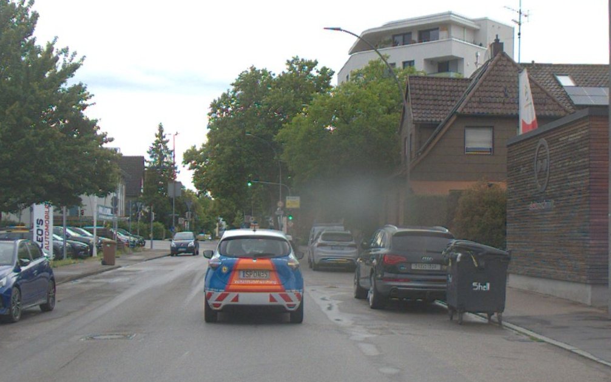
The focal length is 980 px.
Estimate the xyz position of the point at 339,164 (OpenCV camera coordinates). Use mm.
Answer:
(1848, -1369, 53321)

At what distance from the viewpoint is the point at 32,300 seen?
60.1 ft

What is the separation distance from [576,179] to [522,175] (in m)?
4.35

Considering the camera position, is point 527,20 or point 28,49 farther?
point 527,20

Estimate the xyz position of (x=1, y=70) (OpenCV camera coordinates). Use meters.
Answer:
(-9.82, -3.70, 31.56)

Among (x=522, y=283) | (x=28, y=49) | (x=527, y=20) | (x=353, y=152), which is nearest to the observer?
(x=522, y=283)

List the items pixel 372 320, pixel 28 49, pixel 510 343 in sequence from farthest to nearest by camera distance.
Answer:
pixel 28 49 > pixel 372 320 > pixel 510 343

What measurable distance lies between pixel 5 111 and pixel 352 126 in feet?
82.4

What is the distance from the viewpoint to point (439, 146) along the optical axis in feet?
140

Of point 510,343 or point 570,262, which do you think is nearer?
point 510,343

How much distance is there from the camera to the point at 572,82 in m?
46.5

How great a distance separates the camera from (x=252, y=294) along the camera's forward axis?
621 inches

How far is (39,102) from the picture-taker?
1186 inches

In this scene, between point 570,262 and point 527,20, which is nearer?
point 570,262

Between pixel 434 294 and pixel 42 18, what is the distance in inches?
751

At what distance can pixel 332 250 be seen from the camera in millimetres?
40641

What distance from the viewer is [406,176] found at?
140ft

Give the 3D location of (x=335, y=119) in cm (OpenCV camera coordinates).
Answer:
(154, -353, 5102)

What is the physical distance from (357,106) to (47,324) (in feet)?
125

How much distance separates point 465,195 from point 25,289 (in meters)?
21.7

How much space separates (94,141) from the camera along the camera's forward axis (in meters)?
32.0

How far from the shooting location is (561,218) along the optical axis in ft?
73.6

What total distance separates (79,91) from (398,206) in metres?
19.1
